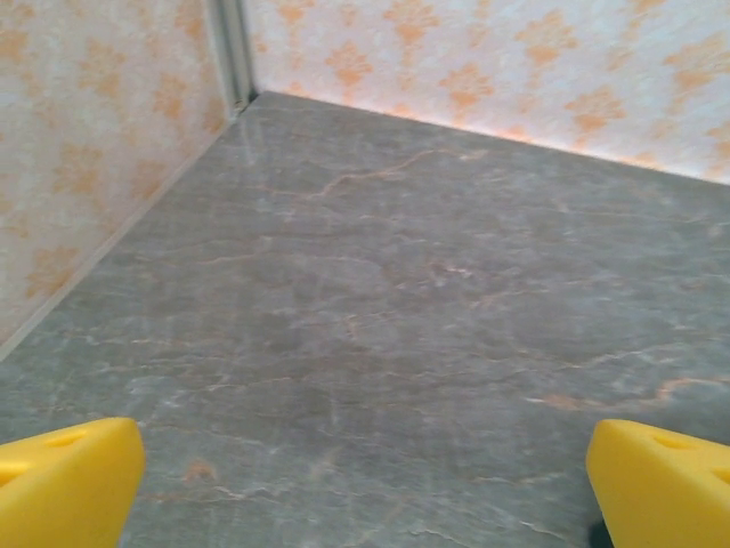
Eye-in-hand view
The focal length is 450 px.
the spot at (465,458) → the spot at (471,377) length (mm):
57
distance between the spot at (288,227) and the spot at (331,300) (mm):
93
Distance (the spot at (301,473), the spot at (192,492)) (mm):
65
range to the spot at (192,492) (mm):
263
camera-to-spot at (301,473) distance (mm):
272
measured depth of the spot at (228,426) (mm):
289
depth to the spot at (471,377) (mm):
316
measured depth of the spot at (465,458) (mm):
280
